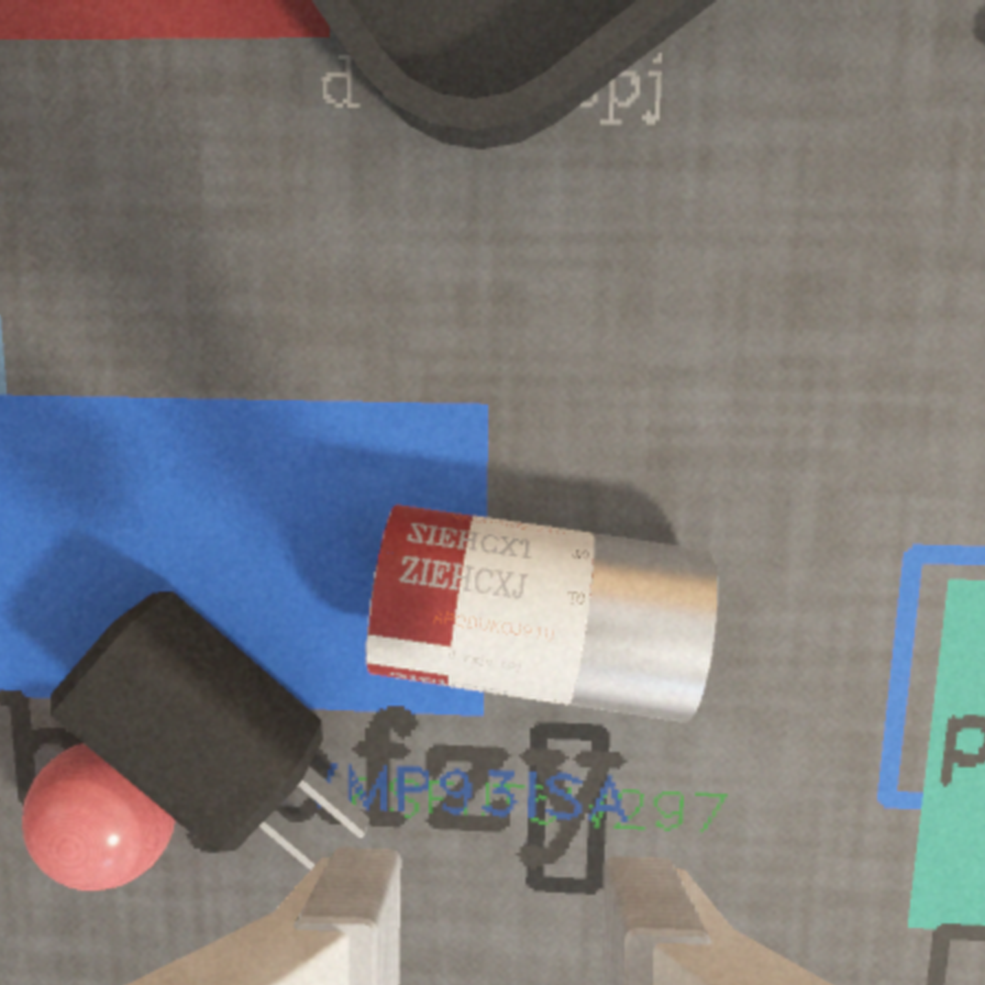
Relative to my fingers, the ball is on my left.
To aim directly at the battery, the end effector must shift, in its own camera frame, up.
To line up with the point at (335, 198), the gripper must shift left.
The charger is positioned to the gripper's left.
